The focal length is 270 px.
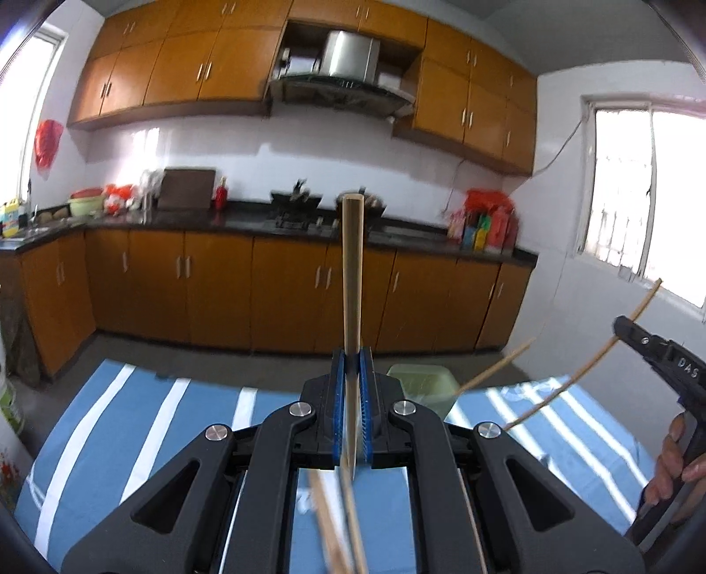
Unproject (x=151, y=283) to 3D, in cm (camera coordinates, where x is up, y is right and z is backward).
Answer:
(1.9, -111.4, -121.3)

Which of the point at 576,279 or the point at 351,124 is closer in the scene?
the point at 576,279

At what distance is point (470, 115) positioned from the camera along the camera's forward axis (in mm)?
1458

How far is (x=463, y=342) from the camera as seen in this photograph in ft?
5.987

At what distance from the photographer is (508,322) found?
1876 millimetres

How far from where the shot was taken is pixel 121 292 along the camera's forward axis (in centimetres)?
117.9

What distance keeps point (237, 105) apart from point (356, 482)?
1802 mm

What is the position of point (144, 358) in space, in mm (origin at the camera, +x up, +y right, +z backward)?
(-418, -1210, -1210)

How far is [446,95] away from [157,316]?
2.263 meters

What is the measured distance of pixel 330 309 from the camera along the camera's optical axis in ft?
4.939

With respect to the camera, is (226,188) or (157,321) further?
(226,188)

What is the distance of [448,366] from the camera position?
1.731 meters

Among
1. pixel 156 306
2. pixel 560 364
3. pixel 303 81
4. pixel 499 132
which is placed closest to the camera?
pixel 303 81

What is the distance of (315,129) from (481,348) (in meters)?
2.015

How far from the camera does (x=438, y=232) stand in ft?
6.844

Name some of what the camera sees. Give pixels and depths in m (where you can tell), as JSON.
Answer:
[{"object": "striped desk", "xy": [133, 424]}, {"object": "green utensil holder", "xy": [419, 384], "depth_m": 0.362}]

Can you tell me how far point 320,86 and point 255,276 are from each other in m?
1.118

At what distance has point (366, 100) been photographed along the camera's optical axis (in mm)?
1402
